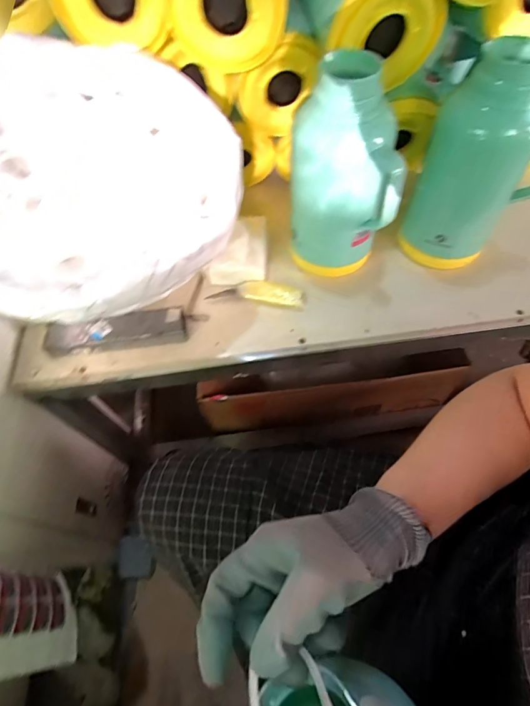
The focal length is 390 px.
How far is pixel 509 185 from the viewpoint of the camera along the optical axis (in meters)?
0.52

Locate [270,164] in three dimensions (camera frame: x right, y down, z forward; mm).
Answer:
(10, -333, 695)

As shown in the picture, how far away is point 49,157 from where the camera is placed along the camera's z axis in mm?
505

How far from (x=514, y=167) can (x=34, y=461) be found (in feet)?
2.58

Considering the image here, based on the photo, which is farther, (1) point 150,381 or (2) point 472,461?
(1) point 150,381

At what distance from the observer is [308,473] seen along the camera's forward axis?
45.5 centimetres

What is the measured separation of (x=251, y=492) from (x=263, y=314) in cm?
27.4

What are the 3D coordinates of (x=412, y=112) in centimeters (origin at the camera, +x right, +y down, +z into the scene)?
(19.5, -31.9, 52.2)

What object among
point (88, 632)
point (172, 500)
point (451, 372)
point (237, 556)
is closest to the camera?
point (237, 556)

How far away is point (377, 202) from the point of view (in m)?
0.49

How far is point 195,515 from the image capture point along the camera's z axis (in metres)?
0.41

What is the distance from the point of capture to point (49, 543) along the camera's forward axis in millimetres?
621

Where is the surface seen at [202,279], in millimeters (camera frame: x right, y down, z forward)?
(-97, -115, 616)

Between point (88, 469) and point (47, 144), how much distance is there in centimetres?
56.0

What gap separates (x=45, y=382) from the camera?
22.39 inches

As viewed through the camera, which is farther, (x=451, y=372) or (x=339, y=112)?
(x=451, y=372)

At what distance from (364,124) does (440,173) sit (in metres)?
0.14

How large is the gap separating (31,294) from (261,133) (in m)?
0.43

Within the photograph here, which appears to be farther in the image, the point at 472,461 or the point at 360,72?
the point at 360,72

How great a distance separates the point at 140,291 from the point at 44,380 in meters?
0.25

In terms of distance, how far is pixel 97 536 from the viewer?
0.76m

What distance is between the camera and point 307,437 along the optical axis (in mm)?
983

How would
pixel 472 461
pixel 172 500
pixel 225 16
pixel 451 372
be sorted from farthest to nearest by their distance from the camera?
pixel 451 372 → pixel 225 16 → pixel 172 500 → pixel 472 461
